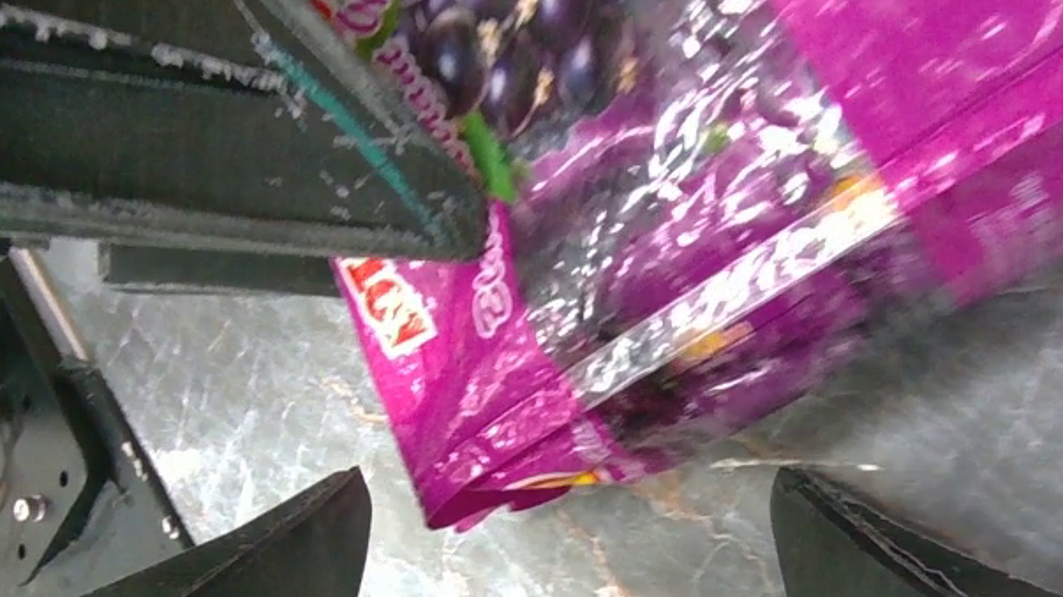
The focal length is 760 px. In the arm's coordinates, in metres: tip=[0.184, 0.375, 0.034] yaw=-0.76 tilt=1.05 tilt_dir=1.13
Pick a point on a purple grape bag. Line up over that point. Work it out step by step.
Purple grape bag: at (815, 150)
Spot straight below the gripper: (568, 486)
Error right in the picture ≈ 0.057 m
Error up in the picture ≈ 0.042 m
Picture right, in the arm's axes = (cos(yaw), sin(yaw)) = (cos(-0.76), sin(-0.76)) = (0.725, -0.689)
Picture up, in the arm's axes = (-sin(yaw), cos(yaw)) = (0.689, 0.725)
Move = error right × picture right + error up × picture up = 0.057 × (0.725, -0.689) + 0.042 × (0.689, 0.725) = (0.070, -0.009) m
Goal = tip + move = (0.184, 0.375) + (0.070, -0.009) = (0.254, 0.366) m
Length of the move = √(0.070² + (-0.009)²) = 0.071 m
Lined up to begin with (within 0.02 m)? 0.071 ≥ 0.02, so no
